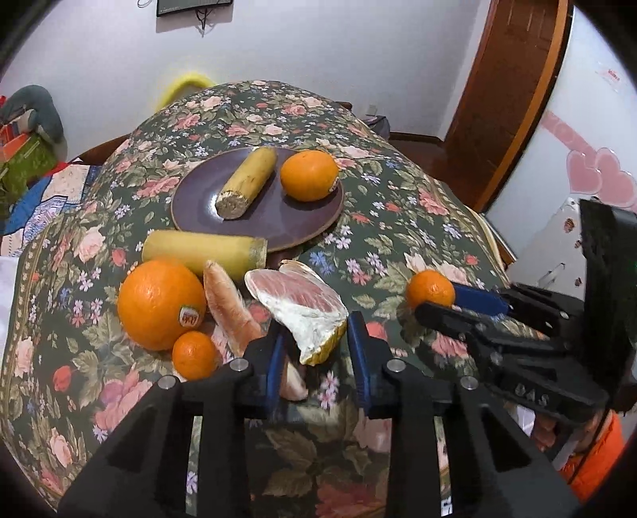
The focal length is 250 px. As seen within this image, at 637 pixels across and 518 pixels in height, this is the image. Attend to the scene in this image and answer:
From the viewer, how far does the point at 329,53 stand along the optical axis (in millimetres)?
1120

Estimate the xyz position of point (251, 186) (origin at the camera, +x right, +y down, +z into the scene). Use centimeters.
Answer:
(-6.9, -7.2, 23.7)

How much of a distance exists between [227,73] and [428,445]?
1.552m

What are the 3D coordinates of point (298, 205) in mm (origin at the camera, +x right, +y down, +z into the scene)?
(-23, -58, 268)

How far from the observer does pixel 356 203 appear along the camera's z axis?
283 mm

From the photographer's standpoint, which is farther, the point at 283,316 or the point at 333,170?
the point at 333,170

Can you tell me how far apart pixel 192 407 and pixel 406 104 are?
7.078 ft

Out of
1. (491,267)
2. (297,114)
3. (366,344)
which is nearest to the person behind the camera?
(366,344)

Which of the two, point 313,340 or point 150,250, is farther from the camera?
point 150,250

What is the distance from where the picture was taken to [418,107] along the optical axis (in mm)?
1668

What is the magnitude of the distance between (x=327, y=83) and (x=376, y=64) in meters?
0.390

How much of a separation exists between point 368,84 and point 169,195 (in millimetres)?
1693

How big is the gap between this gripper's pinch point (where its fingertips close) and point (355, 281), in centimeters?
8.8

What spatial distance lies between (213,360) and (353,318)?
91 millimetres

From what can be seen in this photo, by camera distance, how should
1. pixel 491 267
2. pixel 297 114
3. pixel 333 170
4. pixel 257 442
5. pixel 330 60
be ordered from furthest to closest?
pixel 330 60 > pixel 297 114 > pixel 491 267 > pixel 333 170 > pixel 257 442

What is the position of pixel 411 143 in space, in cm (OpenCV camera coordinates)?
(83.9, -103.5, 194.8)

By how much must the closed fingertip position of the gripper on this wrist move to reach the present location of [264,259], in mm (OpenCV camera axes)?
(-37, -33, 35)

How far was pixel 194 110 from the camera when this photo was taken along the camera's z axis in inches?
17.52

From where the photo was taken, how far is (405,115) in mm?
1708

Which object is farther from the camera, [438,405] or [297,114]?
[297,114]

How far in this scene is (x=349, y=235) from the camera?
242mm

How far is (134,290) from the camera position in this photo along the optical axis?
116mm

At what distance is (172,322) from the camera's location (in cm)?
12.4

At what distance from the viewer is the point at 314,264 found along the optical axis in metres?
0.217

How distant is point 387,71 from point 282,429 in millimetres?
1936

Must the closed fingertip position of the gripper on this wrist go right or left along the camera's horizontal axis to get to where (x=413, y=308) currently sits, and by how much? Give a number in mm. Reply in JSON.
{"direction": "right", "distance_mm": 67}

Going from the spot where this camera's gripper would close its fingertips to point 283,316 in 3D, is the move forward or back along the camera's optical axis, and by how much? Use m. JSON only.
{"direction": "back", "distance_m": 0.021}
